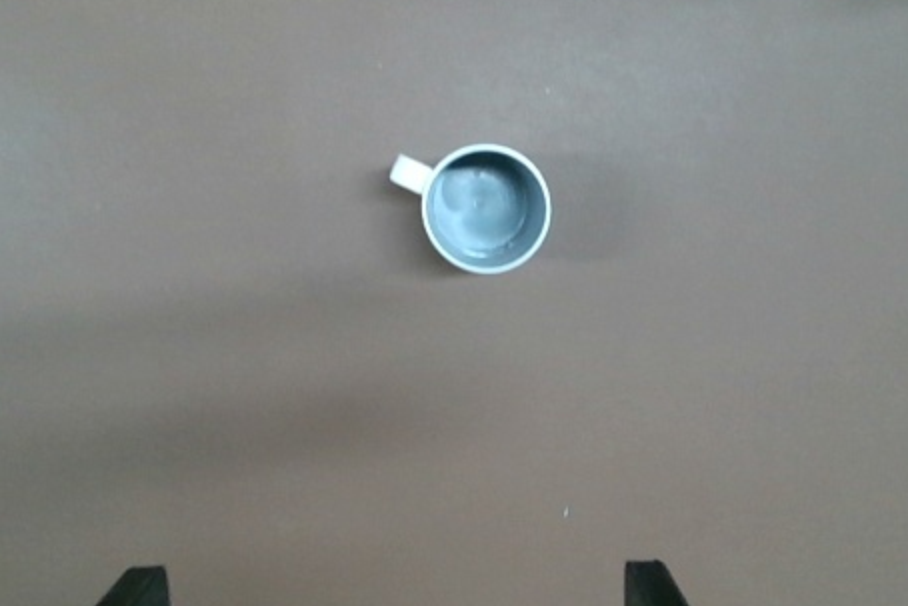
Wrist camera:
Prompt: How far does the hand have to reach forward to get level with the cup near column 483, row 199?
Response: 42.9 cm.

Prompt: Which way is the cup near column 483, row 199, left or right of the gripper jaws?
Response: Right.

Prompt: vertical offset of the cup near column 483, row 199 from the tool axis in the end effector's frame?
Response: Up: 8.1 cm.

